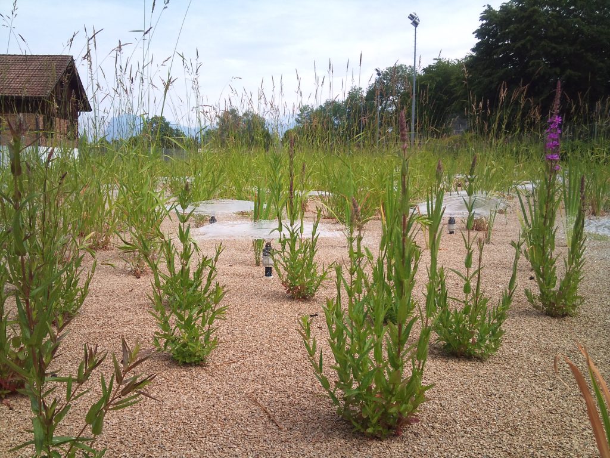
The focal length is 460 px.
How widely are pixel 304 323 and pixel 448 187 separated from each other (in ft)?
17.5

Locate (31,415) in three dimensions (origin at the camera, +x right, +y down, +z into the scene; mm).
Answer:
(-834, 570, 1401)

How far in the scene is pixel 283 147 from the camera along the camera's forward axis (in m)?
4.17

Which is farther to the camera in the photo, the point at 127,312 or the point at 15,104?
the point at 15,104

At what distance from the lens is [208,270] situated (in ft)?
9.60

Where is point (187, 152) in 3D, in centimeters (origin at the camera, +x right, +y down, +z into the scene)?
(-110, -72, 430)

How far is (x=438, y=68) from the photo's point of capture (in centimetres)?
2750

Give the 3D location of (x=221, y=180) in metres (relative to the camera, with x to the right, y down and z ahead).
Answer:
(-0.86, -0.50, 4.77)

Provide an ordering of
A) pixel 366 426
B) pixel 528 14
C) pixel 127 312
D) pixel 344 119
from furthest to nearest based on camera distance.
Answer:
pixel 528 14, pixel 344 119, pixel 127 312, pixel 366 426

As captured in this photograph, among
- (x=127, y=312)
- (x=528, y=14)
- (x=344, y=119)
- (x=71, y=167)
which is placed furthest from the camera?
(x=528, y=14)

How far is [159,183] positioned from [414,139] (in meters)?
3.39

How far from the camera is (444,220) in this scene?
210 inches

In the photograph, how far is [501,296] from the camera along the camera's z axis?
8.46 feet

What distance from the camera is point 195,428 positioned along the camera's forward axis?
4.48 feet

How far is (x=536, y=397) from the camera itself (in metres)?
1.56

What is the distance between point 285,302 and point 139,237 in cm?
83

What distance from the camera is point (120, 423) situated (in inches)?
54.6

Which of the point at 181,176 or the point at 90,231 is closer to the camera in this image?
the point at 90,231

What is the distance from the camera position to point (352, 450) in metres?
1.27

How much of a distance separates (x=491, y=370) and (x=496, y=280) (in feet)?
4.14

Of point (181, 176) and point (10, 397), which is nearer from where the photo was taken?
point (10, 397)

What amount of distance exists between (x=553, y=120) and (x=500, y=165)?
440 cm

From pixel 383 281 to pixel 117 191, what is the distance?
3888mm
